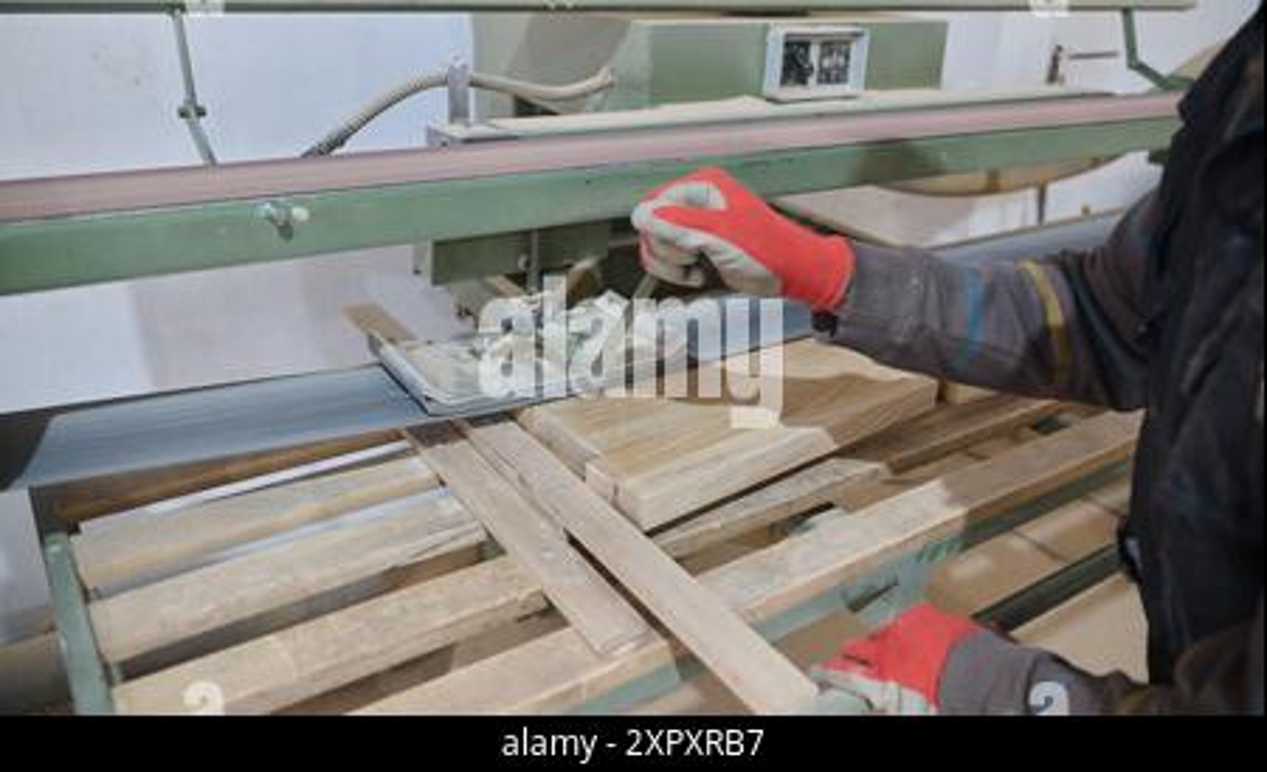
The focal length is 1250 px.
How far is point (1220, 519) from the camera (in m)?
0.813
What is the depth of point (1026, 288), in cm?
111.8
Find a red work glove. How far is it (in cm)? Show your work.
Location: (739, 243)
Endpoints: (634, 209), (851, 277)
Size in pixels = √((851 - 634)² + (277 - 209)²) = 227 px
Actual size ≈ 19.0 cm
Distance = focal length · actual size / size in pixels = 1250 · 19.0 / 227 = 104.6 cm
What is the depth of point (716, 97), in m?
1.434
